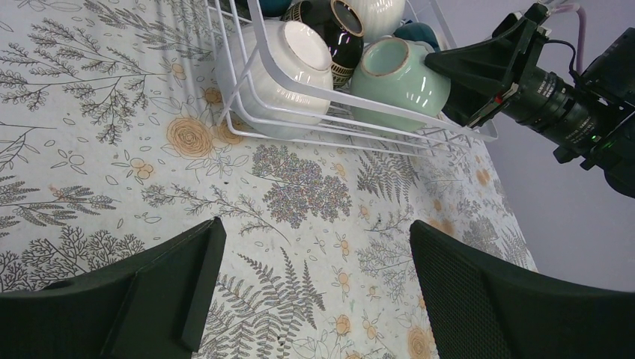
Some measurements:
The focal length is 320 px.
Q1. Distance of the point at [54, 151] from camera < 4.6 inches? (Y/N)
A1. N.

Q2. Distance of the point at [13, 151] from camera < 3.1 inches? (Y/N)
A2. N.

Q3. Distance of the point at [198, 138] from camera < 6.1 inches? (Y/N)
A3. N.

